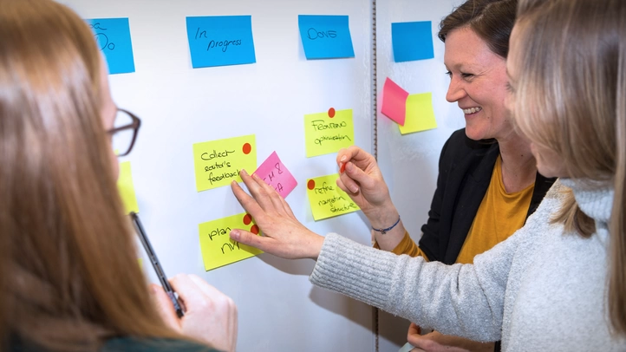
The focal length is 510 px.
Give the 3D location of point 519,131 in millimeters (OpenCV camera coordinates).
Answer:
(305, -66, 757)

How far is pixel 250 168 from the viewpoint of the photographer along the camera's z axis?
3.30 ft

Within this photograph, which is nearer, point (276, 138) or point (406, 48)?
point (276, 138)

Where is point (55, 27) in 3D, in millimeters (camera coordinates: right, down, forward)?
(-233, -135, 465)

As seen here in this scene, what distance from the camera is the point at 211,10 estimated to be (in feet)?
2.98

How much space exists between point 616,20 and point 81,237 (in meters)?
0.63

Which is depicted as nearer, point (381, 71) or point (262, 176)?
point (262, 176)

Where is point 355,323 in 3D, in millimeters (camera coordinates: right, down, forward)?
(105, 370, 1282)

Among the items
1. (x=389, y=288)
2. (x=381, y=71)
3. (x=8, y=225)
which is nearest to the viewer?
(x=8, y=225)

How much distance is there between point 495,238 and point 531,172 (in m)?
0.17

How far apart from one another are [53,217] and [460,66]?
94 centimetres

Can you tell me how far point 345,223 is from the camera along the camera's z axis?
1.23m

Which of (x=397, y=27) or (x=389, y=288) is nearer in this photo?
(x=389, y=288)

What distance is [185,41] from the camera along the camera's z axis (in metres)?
0.88

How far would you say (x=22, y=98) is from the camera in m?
0.43

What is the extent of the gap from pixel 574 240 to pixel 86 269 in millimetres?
690

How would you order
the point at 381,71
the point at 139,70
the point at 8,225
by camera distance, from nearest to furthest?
the point at 8,225 < the point at 139,70 < the point at 381,71

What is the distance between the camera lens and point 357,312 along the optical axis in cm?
128

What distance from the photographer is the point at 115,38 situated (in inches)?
31.6

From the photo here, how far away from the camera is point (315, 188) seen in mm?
1141

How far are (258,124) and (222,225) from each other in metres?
0.21

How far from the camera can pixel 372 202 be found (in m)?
1.18

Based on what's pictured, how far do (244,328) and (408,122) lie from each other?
26.2 inches
